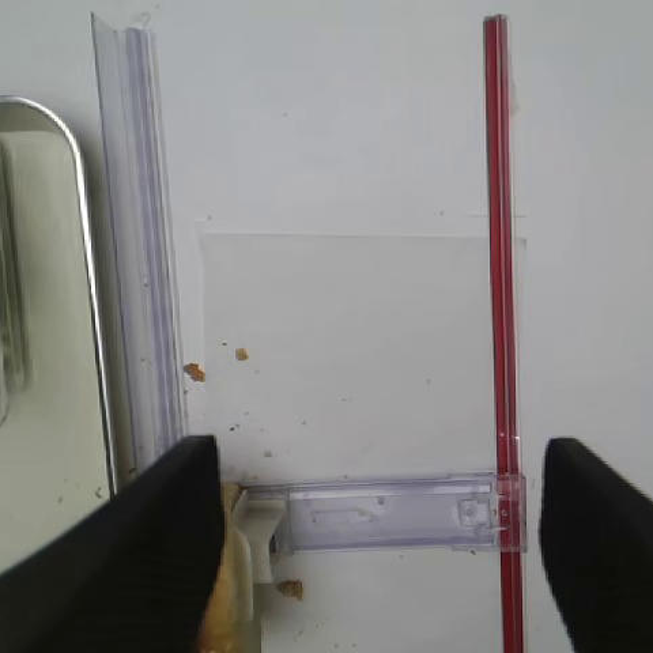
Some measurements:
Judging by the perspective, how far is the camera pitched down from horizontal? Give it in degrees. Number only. 80
